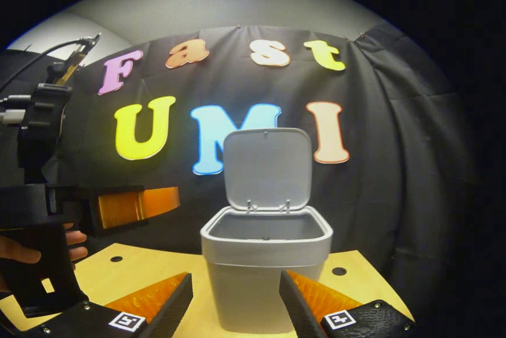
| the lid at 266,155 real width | 20.3 centimeters |
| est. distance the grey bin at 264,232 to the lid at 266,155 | 20.9 centimeters |
